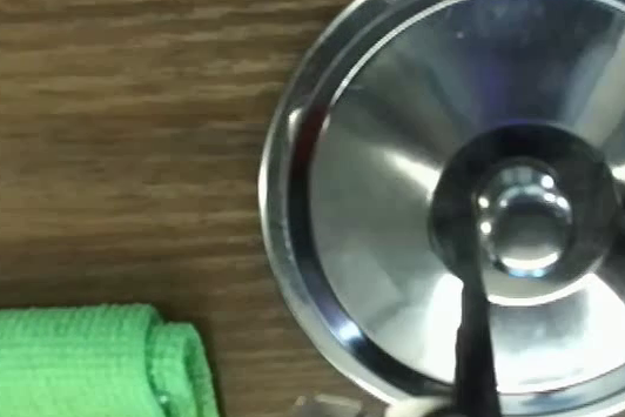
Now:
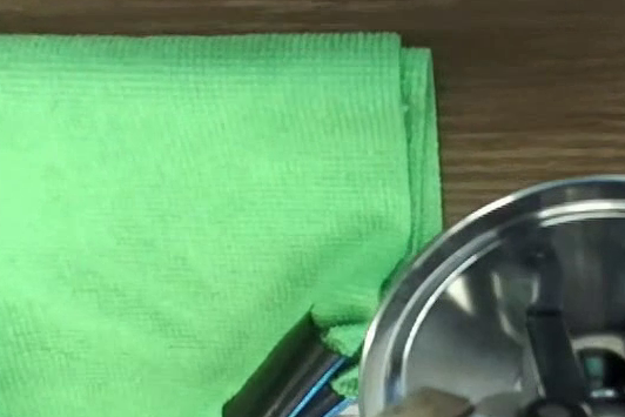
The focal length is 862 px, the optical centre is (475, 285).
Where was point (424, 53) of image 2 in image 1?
[184, 330]
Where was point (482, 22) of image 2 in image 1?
[263, 287]
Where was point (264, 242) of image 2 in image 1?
out of view
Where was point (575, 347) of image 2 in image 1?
moved
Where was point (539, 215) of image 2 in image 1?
out of view
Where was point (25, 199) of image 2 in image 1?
out of view
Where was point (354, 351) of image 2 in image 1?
out of view
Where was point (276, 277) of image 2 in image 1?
out of view
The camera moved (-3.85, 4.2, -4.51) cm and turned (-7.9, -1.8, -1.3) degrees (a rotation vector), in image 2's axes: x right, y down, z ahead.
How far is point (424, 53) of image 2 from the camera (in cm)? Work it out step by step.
In image 1: (184, 330)
Lens distortion: small
Without the rotation = (184, 330) rotated by (7.9, 1.8, 1.3) degrees = (214, 205)
Disparity in x = 214 - 424 = -210 px
Pixels from centre = 214 - 475 = -261 px
Depth = (focal length · move right - pixels from centre · move ahead) / disparity = (862 · (-3.85) - (-261) · (-4.51)) / (-210) = (-3318.7 - 1177.11) / (-210) = -4495.81 / (-210) = 21.4 cm
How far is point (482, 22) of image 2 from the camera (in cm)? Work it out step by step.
In image 1: (263, 287)
Lens distortion: small
Without the rotation = (263, 287) rotated by (7.9, 1.8, 1.3) degrees = (291, 163)
Disparity in x = 291 - 482 = -191 px
Pixels from centre = 291 - 475 = -184 px
Depth = (focal length · move right - pixels from centre · move ahead) / disparity = (862 · (-3.85) - (-184) · (-4.51)) / (-191) = (-3318.7 - 829.84) / (-191) = -4148.54 / (-191) = 21.7 cm
